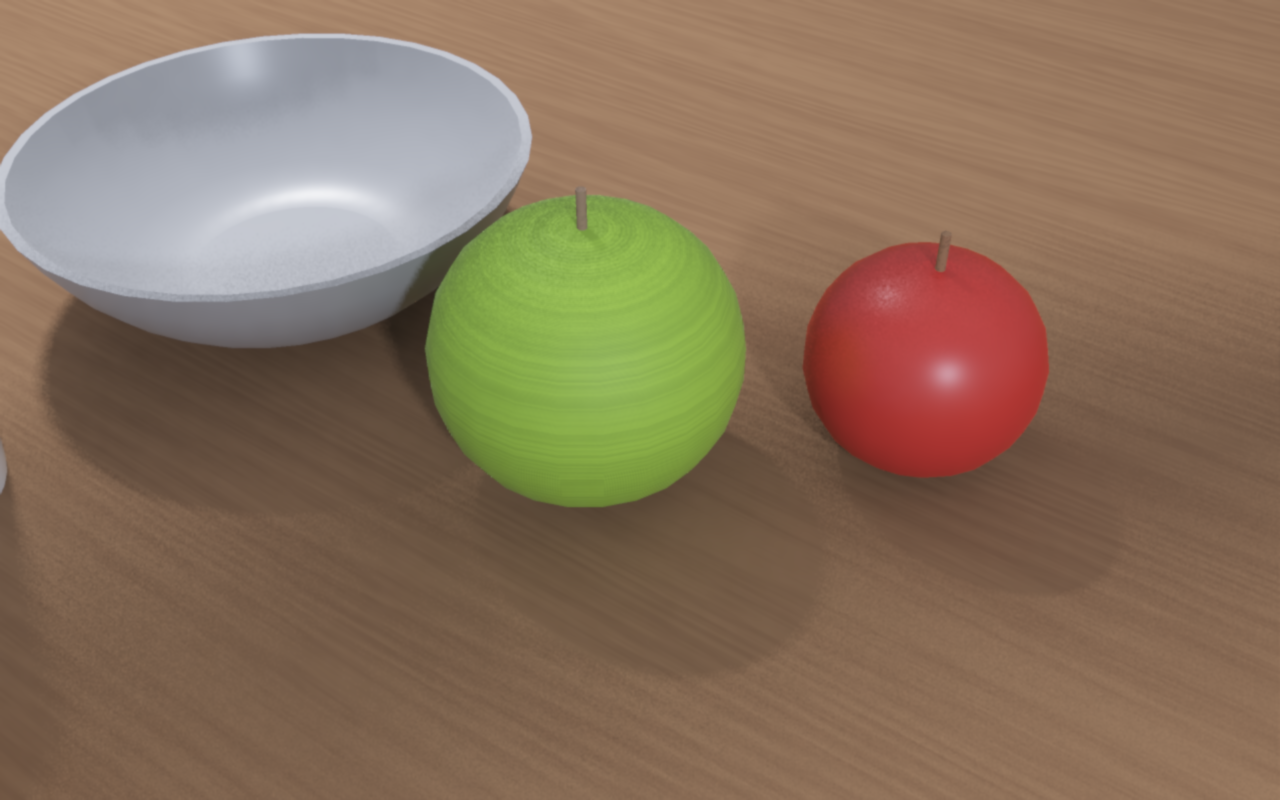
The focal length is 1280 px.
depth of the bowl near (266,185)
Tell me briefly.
Roughly 43.4 centimetres from the viewpoint.

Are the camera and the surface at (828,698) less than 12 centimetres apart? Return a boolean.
false

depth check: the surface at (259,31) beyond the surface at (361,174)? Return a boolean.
true

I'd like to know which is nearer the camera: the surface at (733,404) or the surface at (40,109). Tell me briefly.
Should be the surface at (733,404).

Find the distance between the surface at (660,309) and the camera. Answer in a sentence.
I'd estimate 28.5 centimetres.

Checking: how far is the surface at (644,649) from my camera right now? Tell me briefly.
29.4 centimetres from the camera.

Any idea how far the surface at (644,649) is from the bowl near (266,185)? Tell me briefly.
roughly 23.0 centimetres

